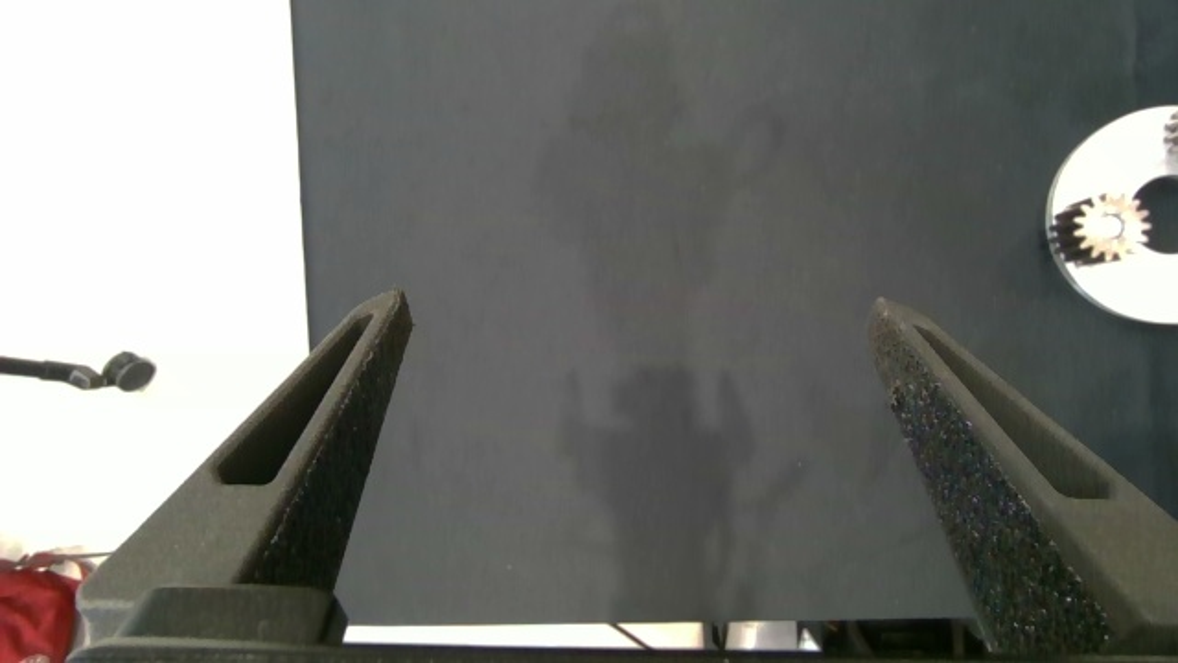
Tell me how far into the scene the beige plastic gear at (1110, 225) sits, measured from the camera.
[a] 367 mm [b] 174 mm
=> a
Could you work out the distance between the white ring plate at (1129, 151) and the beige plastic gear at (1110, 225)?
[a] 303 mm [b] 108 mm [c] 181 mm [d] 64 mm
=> d
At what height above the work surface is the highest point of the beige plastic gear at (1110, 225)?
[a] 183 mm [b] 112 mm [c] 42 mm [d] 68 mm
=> c
